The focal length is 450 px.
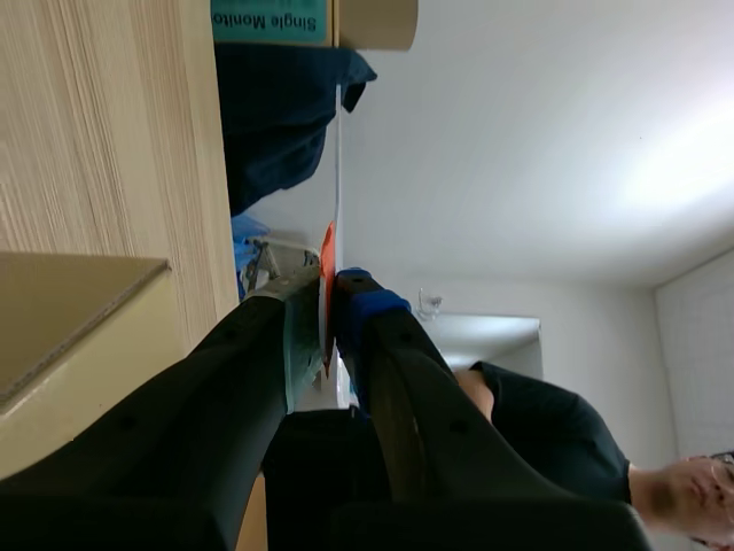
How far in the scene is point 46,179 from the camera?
9.28 inches

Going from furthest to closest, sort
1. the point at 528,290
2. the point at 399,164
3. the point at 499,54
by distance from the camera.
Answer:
the point at 528,290 > the point at 399,164 > the point at 499,54

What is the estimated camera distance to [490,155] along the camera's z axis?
1.463m

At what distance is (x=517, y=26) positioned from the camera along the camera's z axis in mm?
1027

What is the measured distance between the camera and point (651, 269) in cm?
215.1

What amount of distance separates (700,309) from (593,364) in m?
0.556

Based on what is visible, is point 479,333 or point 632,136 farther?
point 479,333

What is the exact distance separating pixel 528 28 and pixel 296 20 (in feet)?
2.470

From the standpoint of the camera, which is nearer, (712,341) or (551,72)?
(551,72)

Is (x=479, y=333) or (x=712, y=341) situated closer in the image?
(x=712, y=341)

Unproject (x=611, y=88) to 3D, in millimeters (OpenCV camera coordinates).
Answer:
(627, -485, 1167)

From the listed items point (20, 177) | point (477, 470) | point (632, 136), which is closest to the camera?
point (477, 470)

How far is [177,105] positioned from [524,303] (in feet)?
7.598

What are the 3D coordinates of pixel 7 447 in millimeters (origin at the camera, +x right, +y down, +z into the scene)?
(-84, 40, 102)

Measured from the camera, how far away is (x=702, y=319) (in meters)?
2.019

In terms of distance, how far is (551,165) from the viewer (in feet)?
4.868

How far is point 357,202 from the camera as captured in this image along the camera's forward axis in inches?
71.03

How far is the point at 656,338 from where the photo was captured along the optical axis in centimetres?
233.7

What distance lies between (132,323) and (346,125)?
131.9 centimetres

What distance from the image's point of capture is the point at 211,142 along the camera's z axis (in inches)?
17.60

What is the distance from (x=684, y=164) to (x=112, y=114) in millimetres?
1629

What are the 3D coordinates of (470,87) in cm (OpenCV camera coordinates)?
(26.1, -49.9, 120.3)

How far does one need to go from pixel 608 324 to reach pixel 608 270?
339 millimetres
